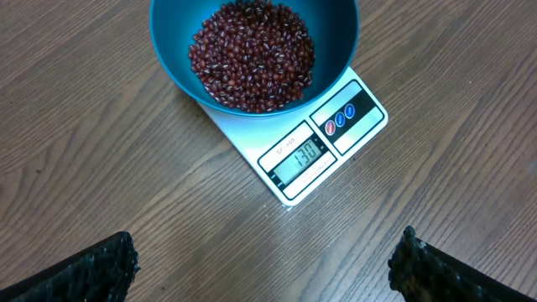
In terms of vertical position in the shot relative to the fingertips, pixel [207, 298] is further down.
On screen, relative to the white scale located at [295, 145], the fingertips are lower.
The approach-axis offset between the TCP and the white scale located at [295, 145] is 19 cm.
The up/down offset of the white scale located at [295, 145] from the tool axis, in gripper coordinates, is 5 cm down.
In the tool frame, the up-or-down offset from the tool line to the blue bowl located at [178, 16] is 7 cm up.
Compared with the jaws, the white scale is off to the right.
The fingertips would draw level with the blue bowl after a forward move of 21 cm.
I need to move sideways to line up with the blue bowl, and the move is 8 cm left.
